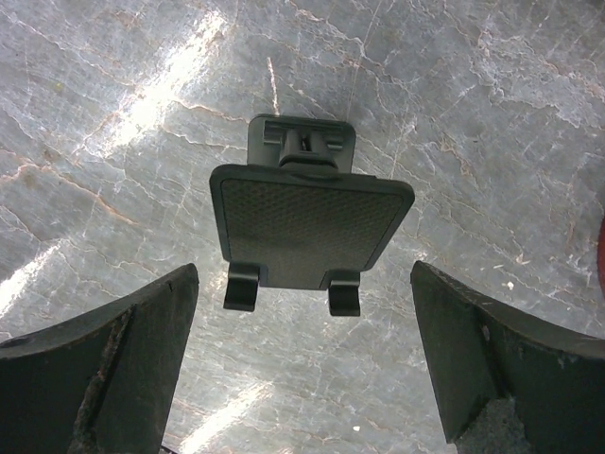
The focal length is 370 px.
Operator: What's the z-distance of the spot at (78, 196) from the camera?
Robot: 10.2 in
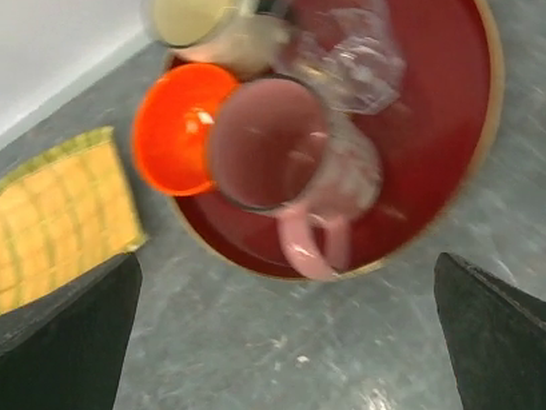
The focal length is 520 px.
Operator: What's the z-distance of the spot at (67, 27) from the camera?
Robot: 21.1 in
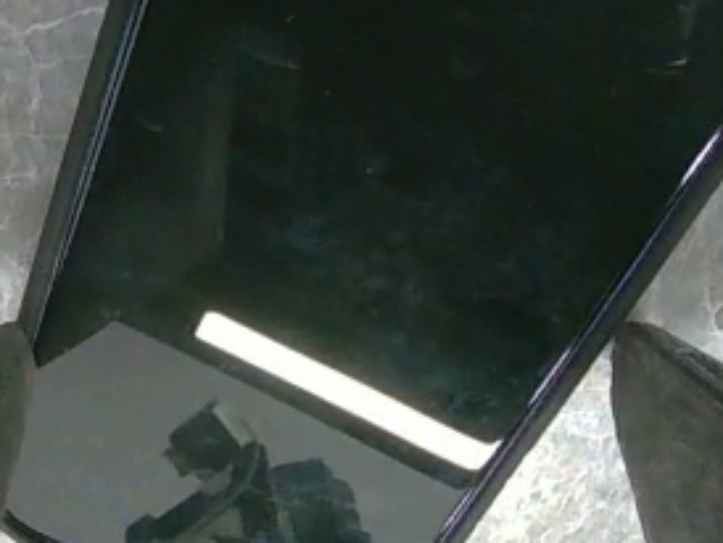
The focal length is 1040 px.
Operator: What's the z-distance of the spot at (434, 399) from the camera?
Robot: 6.0 in
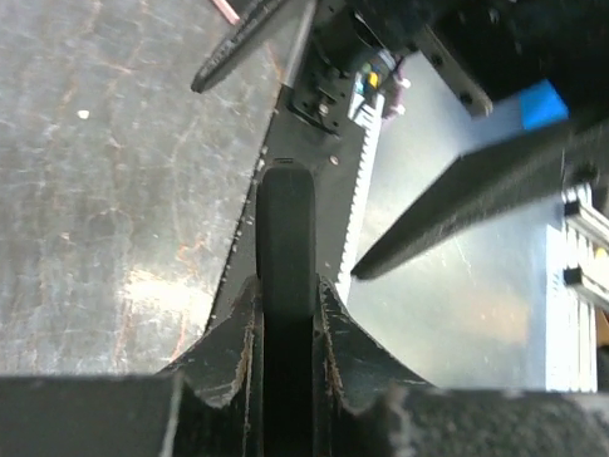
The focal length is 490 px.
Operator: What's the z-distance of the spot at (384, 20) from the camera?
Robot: 7.6 in
